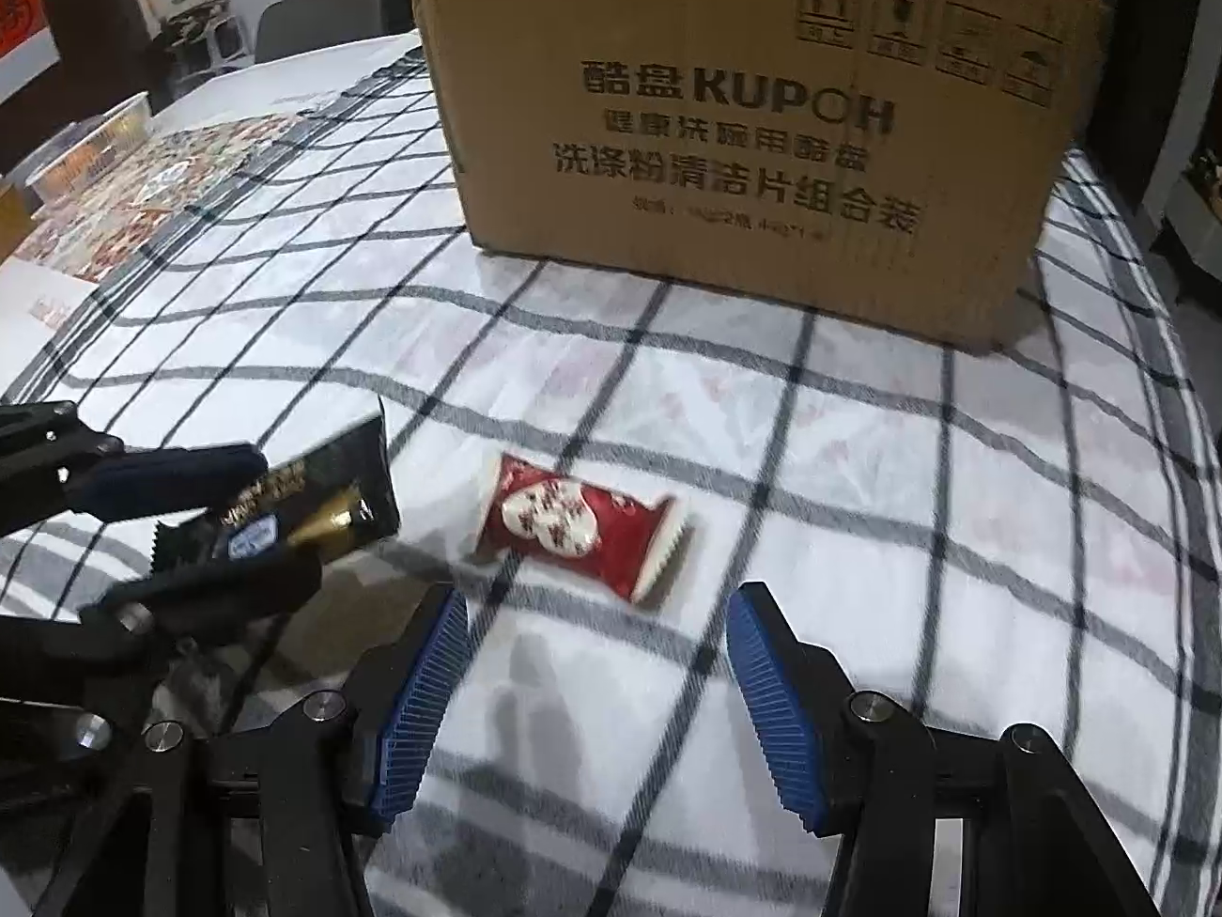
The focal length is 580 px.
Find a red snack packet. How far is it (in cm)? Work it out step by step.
Position in the image: (606, 536)
Edges: (485, 506), (670, 555)
Apparent size = sqrt((670 - 485)**2 + (555 - 506)**2) = 191 px
Physical size ~ 5.3 cm
Distance = focal length * physical size / apparent size = 580 * 5.3 / 191 = 16.1 cm
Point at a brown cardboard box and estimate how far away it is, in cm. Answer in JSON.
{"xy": [794, 107], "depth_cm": 15.3}
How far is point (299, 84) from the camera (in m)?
0.580
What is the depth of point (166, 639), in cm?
8.9
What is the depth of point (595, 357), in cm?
21.4
